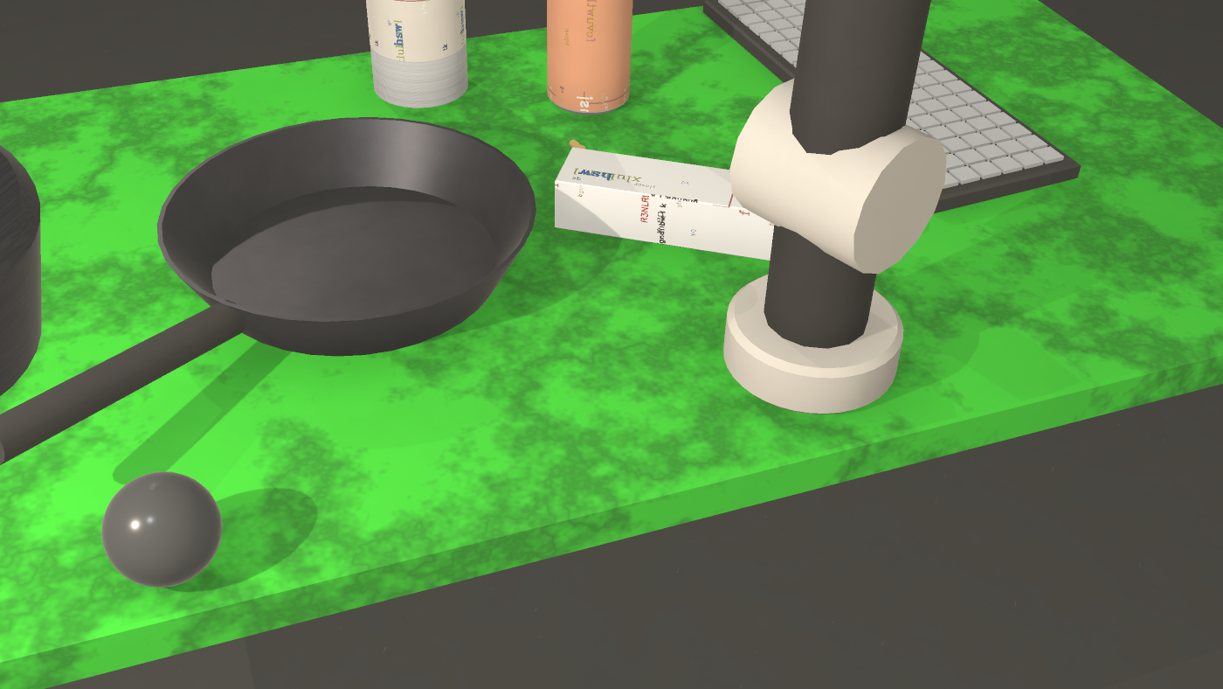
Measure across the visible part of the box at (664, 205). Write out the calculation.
True size ≈ 5.8 cm
Edge pixels: (659, 243), (671, 162)
Size in pixels = √((671 - 659)² + (243 - 162)²) = 82 px
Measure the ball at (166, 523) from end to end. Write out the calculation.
True size ≈ 5.5 cm
Edge pixels: (119, 571), (203, 487)
Size in pixels = √((203 - 119)² + (571 - 487)²) = 119 px
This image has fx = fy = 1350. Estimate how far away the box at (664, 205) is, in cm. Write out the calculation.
Distance = focal length × true size / size in pixels = 1350 × 5.8 / 82 = 95.5 cm
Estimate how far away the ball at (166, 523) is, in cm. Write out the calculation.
Distance = focal length × true size / size in pixels = 1350 × 5.5 / 119 = 62.4 cm
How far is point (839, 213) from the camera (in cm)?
70.4
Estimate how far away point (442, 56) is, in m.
1.048
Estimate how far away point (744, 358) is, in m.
0.791
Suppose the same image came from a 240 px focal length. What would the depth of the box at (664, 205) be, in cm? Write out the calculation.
Distance = focal length × true size / size in pixels = 240 × 5.8 / 82 = 17.0 cm
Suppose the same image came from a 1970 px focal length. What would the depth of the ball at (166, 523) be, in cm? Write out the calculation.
Distance = focal length × true size / size in pixels = 1970 × 5.5 / 119 = 91.1 cm
